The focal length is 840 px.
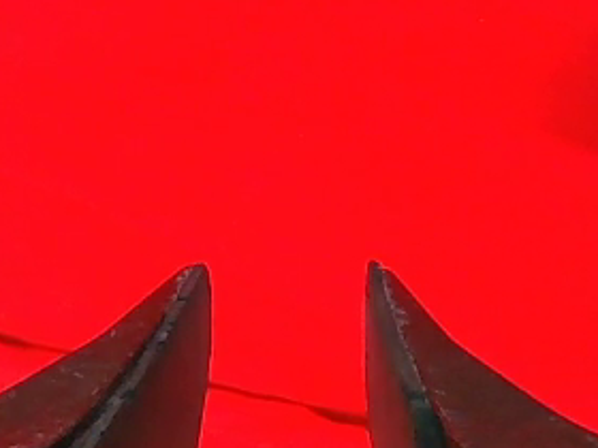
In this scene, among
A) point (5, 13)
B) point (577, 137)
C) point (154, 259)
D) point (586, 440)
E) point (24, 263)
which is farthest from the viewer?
point (24, 263)

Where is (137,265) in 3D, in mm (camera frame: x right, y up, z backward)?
(-47, -12, -248)

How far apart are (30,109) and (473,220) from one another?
12.5 centimetres

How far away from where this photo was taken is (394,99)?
194 mm

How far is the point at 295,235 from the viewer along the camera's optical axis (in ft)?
0.728

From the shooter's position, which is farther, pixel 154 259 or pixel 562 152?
pixel 154 259

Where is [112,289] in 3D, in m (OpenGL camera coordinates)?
(-0.057, -0.020, -0.257)

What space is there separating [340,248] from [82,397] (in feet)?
0.443

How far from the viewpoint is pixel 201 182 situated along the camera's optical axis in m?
0.225

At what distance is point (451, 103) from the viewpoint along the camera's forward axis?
190 mm

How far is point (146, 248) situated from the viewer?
0.799 ft

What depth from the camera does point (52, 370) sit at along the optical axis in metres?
0.098

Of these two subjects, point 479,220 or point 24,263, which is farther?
point 24,263

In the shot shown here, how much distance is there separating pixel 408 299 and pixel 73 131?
5.43 inches

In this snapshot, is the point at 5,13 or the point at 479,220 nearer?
the point at 479,220

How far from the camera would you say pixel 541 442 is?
0.074m

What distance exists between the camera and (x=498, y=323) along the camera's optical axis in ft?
0.696

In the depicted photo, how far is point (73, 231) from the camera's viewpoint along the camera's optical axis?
0.823ft

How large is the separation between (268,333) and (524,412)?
0.162 metres

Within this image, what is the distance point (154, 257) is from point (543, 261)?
0.109 metres

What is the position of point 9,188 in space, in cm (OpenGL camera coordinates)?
(-8.6, 1.1, -25.1)

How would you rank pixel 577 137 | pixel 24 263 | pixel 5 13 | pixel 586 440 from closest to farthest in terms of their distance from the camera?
pixel 586 440, pixel 577 137, pixel 5 13, pixel 24 263

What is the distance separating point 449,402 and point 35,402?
42 millimetres
